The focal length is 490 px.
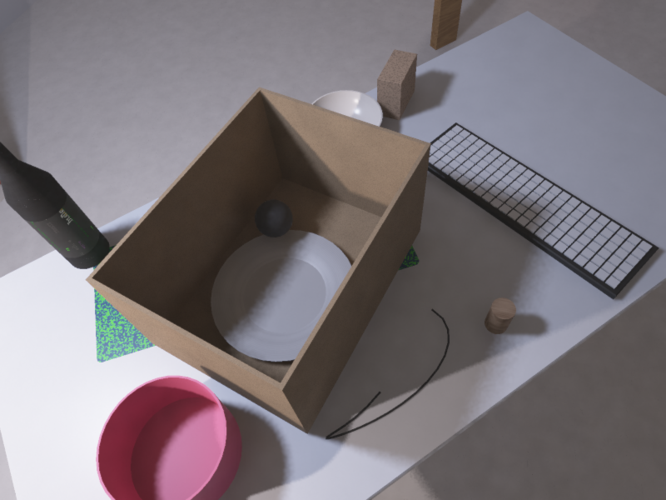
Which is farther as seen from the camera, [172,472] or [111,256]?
[172,472]

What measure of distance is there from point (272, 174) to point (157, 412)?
46.0 centimetres

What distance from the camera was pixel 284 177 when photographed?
0.964 meters

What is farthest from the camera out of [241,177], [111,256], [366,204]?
[366,204]

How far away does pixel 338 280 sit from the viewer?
32.47 inches

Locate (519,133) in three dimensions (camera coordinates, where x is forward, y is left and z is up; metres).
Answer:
(0.988, -0.378, 0.236)

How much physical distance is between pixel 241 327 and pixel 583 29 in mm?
2304

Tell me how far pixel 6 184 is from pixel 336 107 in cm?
62.5

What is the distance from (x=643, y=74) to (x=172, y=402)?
2.294m

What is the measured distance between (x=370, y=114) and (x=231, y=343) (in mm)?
555

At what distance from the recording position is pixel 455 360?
75.0 cm

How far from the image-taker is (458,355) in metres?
0.754

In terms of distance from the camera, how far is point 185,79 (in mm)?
2319

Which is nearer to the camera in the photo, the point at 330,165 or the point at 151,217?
the point at 151,217

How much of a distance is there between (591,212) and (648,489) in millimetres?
885

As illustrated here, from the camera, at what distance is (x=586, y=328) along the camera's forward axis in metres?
0.760

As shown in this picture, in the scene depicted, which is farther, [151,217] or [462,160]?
[462,160]

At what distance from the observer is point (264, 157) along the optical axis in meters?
0.879

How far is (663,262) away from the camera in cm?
81.0

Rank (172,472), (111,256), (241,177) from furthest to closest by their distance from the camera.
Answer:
1. (241,177)
2. (172,472)
3. (111,256)

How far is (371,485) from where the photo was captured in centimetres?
66.7

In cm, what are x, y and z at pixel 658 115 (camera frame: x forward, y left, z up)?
(98.5, -65.8, 27.2)

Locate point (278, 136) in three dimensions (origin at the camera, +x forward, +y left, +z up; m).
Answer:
(0.864, 0.097, 0.202)
